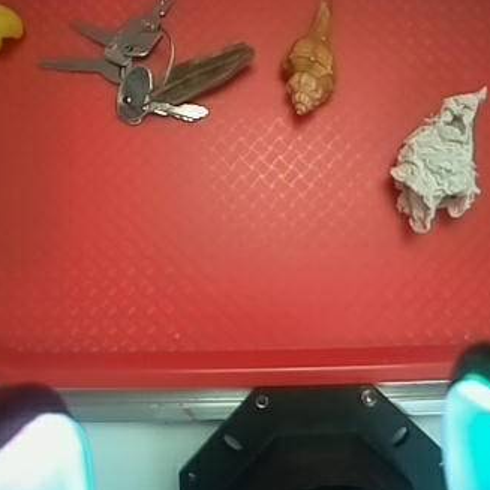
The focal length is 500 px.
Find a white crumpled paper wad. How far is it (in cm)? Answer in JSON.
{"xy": [439, 161], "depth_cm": 27.4}
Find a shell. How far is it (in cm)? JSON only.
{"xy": [310, 59], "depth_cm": 27.6}
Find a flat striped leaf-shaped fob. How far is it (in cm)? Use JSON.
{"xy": [200, 71], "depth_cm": 29.6}
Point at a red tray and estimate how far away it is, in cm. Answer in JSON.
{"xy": [267, 310], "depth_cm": 29.1}
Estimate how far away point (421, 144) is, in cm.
27.8
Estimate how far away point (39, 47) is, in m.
0.300
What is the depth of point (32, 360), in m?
0.280
